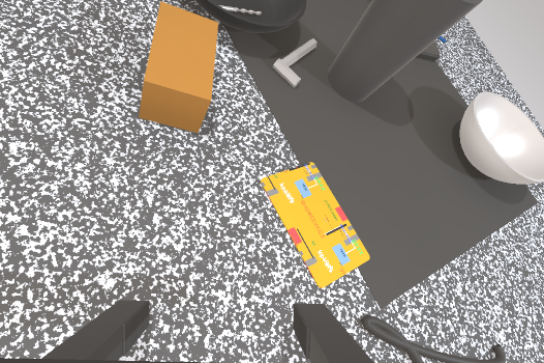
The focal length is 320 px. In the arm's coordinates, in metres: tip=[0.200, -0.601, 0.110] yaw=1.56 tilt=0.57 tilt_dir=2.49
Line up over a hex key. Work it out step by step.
Hex key: pixel (292, 59)
Where the gripper would land: (208, 319)
Gap right in the picture ~ 0.064 m
Gap up in the picture ~ 0.222 m
Picture right, in the arm's axes = (cos(yaw), sin(yaw)) = (cos(1.56), sin(1.56)) = (0.011, 1.000)
Picture up, in the arm's axes = (-sin(yaw), cos(yaw)) = (-1.000, 0.011)
Move = gap right * picture right + gap up * picture up = 0.064 * (0.011, 1.000) + 0.222 * (-1.000, 0.011) = (-0.221, 0.066) m
New position = tip + move = (0.200, -0.601) + (-0.221, 0.066) = (-0.021, -0.535) m
Distance to move = sqrt((-0.221)**2 + 0.066**2) = 0.231 m
Lined up already (within 0.02 m)? 0.231 >= 0.02, so no
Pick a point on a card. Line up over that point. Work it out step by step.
Card: pixel (316, 222)
Where the gripper would land: (208, 319)
Gap right in the picture ~ 0.077 m
Gap up in the picture ~ 0.070 m
Picture right, in the arm's axes = (cos(yaw), sin(yaw)) = (cos(1.56), sin(1.56)) = (0.011, 1.000)
Picture up, in the arm's axes = (-sin(yaw), cos(yaw)) = (-1.000, 0.011)
Move = gap right * picture right + gap up * picture up = 0.077 * (0.011, 1.000) + 0.070 * (-1.000, 0.011) = (-0.069, 0.078) m
New position = tip + move = (0.200, -0.601) + (-0.069, 0.078) = (0.131, -0.523) m
Distance to move = sqrt((-0.069)**2 + 0.078**2) = 0.104 m
Lined up already (within 0.02 m)? 0.104 >= 0.02, so no
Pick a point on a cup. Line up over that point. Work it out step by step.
Cup: pixel (401, 25)
Where the gripper would land: (208, 319)
Gap right in the picture ~ 0.113 m
Gap up in the picture ~ 0.200 m
Picture right, in the arm's axes = (cos(yaw), sin(yaw)) = (cos(1.56), sin(1.56)) = (0.011, 1.000)
Picture up, in the arm's axes = (-sin(yaw), cos(yaw)) = (-1.000, 0.011)
Move = gap right * picture right + gap up * picture up = 0.113 * (0.011, 1.000) + 0.200 * (-1.000, 0.011) = (-0.199, 0.115) m
New position = tip + move = (0.200, -0.601) + (-0.199, 0.115) = (0.001, -0.486) m
Distance to move = sqrt((-0.199)**2 + 0.115**2) = 0.230 m
Lined up already (within 0.02 m)? 0.230 >= 0.02, so no
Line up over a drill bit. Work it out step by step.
Drill bit: pixel (241, 11)
Where the gripper would land: (208, 319)
Gap right in the picture ~ 0.015 m
Gap up in the picture ~ 0.262 m
Picture right, in the arm's axes = (cos(yaw), sin(yaw)) = (cos(1.56), sin(1.56)) = (0.011, 1.000)
Picture up, in the arm's axes = (-sin(yaw), cos(yaw)) = (-1.000, 0.011)
Move = gap right * picture right + gap up * picture up = 0.015 * (0.011, 1.000) + 0.262 * (-1.000, 0.011) = (-0.262, 0.018) m
New position = tip + move = (0.200, -0.601) + (-0.262, 0.018) = (-0.062, -0.583) m
Distance to move = sqrt((-0.262)**2 + 0.018**2) = 0.263 m
Lined up already (within 0.02 m)? 0.263 >= 0.02, so no
